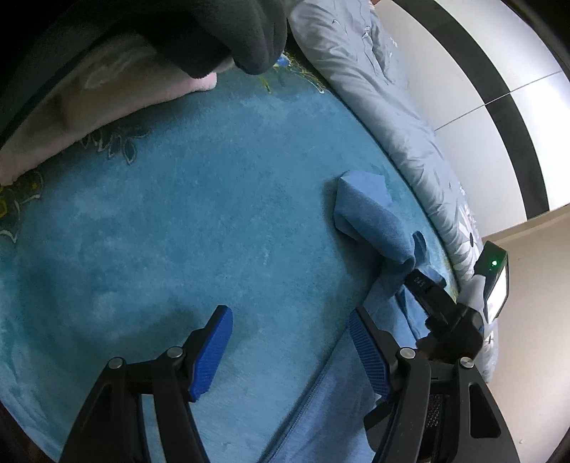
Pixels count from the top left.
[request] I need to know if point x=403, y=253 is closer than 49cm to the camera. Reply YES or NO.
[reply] YES
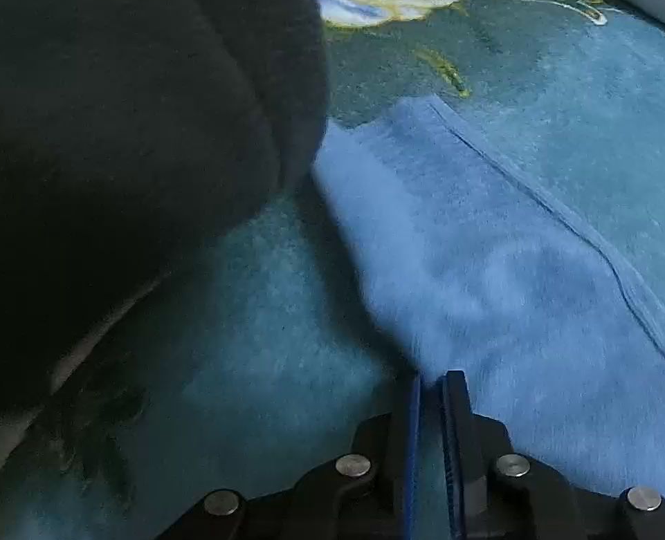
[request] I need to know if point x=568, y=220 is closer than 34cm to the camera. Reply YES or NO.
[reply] YES
